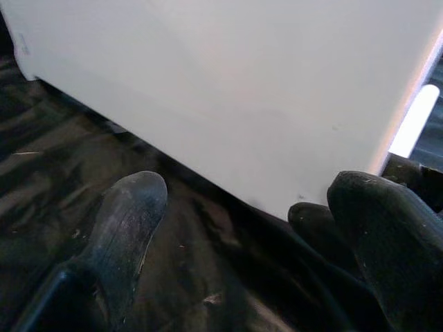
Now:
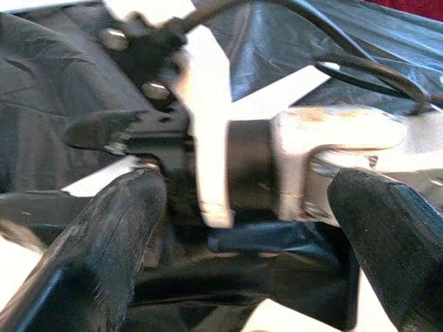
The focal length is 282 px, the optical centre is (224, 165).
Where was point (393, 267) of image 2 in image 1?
on the gripper
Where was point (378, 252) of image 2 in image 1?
on the gripper
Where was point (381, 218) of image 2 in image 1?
on the gripper
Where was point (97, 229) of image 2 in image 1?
on the gripper
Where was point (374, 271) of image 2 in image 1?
on the gripper
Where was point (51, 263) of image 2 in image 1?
on the gripper
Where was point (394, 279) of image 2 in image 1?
on the gripper
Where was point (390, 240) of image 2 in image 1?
on the gripper
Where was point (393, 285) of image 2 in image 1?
on the gripper
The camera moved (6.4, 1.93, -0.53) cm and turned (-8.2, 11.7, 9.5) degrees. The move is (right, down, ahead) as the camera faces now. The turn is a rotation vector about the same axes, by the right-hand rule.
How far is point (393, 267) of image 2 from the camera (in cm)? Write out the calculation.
Same point in image 1: it moves with the camera, so can't triangulate
Estimated depth ≈ 6.8 cm
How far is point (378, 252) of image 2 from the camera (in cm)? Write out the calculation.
Same point in image 1: it moves with the camera, so can't triangulate
Estimated depth ≈ 7.4 cm
